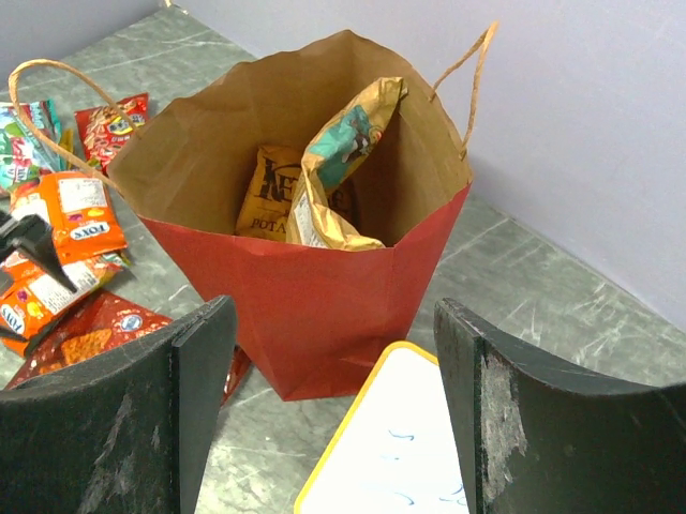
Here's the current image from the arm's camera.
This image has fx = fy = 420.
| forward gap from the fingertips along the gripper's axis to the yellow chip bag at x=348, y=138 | 0.227 metres |
